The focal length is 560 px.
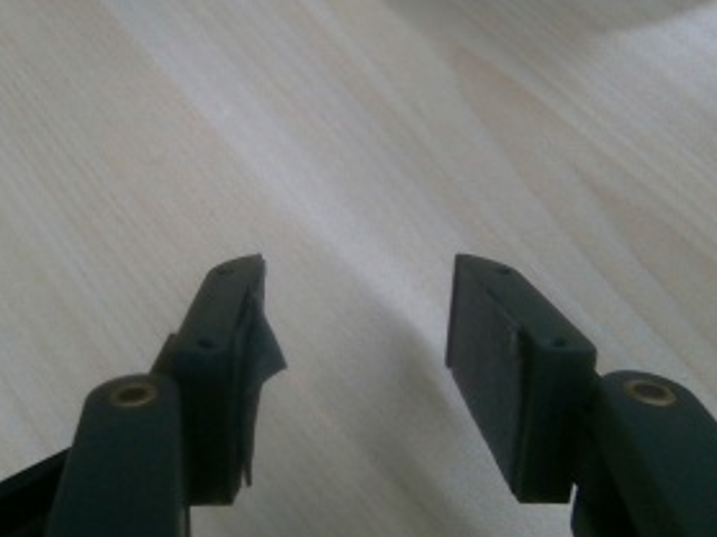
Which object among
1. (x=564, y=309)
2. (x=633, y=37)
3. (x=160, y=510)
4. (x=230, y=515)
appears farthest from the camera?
(x=633, y=37)

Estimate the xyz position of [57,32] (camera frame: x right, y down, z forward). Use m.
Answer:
(-0.086, -0.068, 0.151)

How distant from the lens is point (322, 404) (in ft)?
0.417

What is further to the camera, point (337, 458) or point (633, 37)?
point (633, 37)

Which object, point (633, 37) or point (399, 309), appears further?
point (633, 37)

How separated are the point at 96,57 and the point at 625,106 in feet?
0.481

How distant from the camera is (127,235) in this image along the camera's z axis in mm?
135

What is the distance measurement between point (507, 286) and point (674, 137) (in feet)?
0.318

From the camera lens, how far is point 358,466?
4.88 inches

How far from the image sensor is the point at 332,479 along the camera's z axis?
123mm

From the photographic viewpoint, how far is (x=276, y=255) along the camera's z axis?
0.137 m

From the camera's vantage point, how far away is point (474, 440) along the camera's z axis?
128 mm

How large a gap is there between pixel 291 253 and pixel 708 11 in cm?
14.1

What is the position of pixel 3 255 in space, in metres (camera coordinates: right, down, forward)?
(-0.088, -0.003, 0.131)

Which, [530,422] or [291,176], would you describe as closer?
[530,422]

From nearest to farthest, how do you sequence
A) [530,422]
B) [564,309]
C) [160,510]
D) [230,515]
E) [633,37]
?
[160,510] < [530,422] < [230,515] < [564,309] < [633,37]

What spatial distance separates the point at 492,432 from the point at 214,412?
43 mm

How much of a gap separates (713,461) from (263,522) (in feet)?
0.289

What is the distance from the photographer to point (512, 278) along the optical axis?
0.093m

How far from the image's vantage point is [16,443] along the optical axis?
11.9cm

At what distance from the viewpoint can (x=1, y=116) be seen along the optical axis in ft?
0.465

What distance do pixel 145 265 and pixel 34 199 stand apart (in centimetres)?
3.5

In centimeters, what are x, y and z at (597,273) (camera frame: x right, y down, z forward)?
(5.8, 0.1, 14.3)
